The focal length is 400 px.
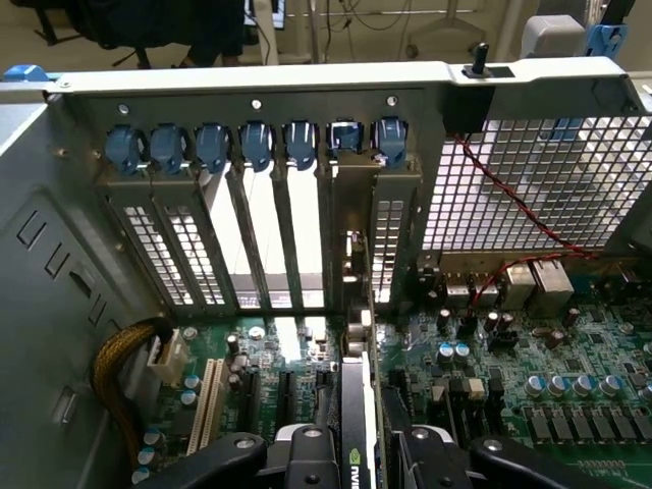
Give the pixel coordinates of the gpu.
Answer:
(355, 402)

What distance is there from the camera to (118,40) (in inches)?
72.65

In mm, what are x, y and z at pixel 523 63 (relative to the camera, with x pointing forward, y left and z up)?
(159, -80, 75)

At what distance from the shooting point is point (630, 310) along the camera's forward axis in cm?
25.5

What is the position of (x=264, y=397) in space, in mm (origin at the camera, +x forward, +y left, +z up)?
(224, 34, -83)

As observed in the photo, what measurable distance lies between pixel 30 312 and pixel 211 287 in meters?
0.103

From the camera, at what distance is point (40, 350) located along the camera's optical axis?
0.497ft

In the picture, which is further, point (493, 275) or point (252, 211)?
point (252, 211)

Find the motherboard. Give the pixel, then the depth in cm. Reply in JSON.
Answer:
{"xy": [530, 346], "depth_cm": 24.0}

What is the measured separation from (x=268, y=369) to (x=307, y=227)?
12.8cm

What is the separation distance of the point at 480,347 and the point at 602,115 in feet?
0.455

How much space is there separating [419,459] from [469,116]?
13.4cm

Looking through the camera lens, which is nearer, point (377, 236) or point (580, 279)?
point (377, 236)

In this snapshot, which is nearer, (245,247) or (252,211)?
(245,247)

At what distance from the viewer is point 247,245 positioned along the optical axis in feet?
0.702

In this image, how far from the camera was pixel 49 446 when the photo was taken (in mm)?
155

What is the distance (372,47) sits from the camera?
2602 millimetres

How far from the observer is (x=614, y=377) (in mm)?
217

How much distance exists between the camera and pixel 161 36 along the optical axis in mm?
1836
